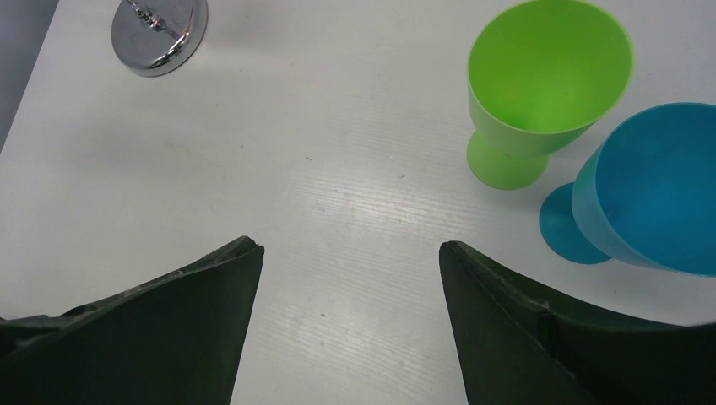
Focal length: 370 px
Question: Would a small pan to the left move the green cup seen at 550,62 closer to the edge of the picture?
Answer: yes

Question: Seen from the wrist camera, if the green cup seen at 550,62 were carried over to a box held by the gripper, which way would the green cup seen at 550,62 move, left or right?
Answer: left

